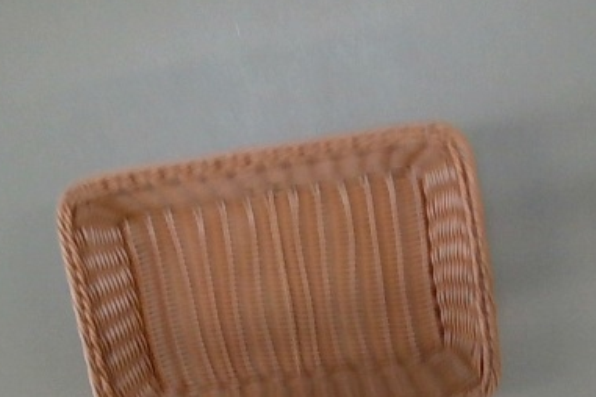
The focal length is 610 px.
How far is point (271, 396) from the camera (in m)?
0.55
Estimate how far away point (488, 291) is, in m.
0.49
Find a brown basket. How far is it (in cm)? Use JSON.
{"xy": [282, 291], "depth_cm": 55.8}
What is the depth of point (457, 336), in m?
0.54
